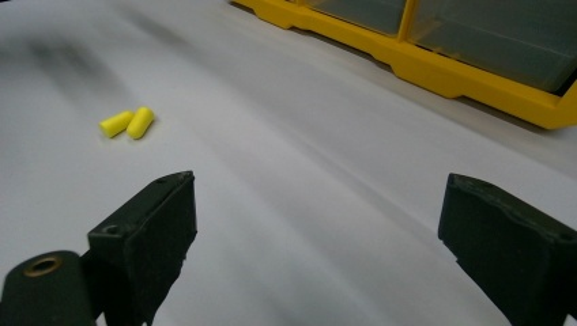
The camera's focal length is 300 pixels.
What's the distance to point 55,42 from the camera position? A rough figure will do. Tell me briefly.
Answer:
About 13 inches from the camera.
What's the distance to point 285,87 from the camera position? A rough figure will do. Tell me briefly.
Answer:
About 10 inches from the camera.
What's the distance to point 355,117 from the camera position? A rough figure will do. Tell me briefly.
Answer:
About 9 inches from the camera.
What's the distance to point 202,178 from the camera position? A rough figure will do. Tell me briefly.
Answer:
About 7 inches from the camera.
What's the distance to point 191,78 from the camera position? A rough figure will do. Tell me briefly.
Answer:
About 11 inches from the camera.
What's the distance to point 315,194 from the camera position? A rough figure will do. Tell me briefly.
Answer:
About 7 inches from the camera.
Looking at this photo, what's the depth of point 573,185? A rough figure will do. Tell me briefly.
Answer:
7 inches from the camera.
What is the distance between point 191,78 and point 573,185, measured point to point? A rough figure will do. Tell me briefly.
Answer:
Looks like 11 inches.
